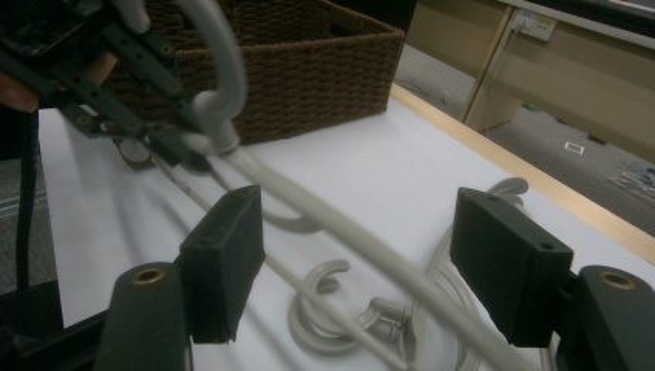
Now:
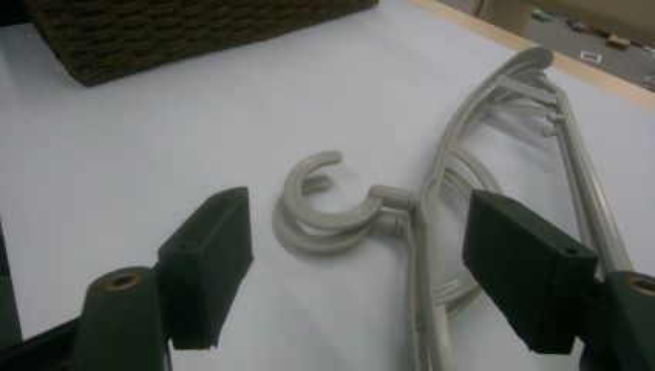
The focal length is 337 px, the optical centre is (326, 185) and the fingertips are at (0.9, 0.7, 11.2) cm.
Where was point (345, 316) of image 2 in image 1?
out of view
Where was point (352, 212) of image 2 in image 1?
[357, 320]
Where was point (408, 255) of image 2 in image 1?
[399, 361]
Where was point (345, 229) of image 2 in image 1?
[349, 334]
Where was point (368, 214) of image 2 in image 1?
[369, 323]
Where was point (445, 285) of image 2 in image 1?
out of view
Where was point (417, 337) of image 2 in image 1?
out of view
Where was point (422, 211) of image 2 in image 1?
[413, 326]
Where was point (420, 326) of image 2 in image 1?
out of view
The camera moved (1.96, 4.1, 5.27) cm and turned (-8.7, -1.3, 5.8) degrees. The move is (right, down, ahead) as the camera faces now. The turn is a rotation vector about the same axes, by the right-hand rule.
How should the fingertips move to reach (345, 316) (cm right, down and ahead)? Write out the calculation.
Match in image 1: out of view, so can't triangulate
Estimated depth ≈ 18.0 cm
Right of the camera = (x − centre x) × depth / focal length = (345 − 326) × 18.0 / 337 = 1.0 cm
Down from the camera = (y − centre y) × depth / focal length = (316 − 185) × 18.0 / 337 = 7.0 cm
Offset = (right, down, depth) − fingertips = (1.0, 7.0, 18.0) − (0.9, 0.7, 11.2) = (0.1, 6.3, 6.8) cm
Between the fingers? no
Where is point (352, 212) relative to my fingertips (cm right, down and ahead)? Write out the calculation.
Match in image 1: (357, 320)
Lens distortion: small
Without the rotation = (357, 320) rotated by (8.7, 1.3, -5.8) degrees = (374, 260)
Shift in y = 260 − 212 = 48 px
Pixels from centre = 260 − 185 = 75 px
Depth = (focal length × move down − pixels from centre × move ahead) / shift = (337 × 4.1 − 75 × 5.27) / 48 = (1381.7 − 395.25) / 48 = 986.45 / 48 = 20.6 cm
Right of the camera = (x − centre x) × depth / focal length = (352 − 326) × 20.6 / 337 = 1.6 cm
Down from the camera = (y − centre y) × depth / focal length = (212 − 185) × 20.6 / 337 = 1.7 cm
Offset = (right, down, depth) − fingertips = (1.6, 1.7, 20.6) − (0.9, 0.7, 11.2) = (0.7, 1.0, 9.4) cm
Between the fingers? no
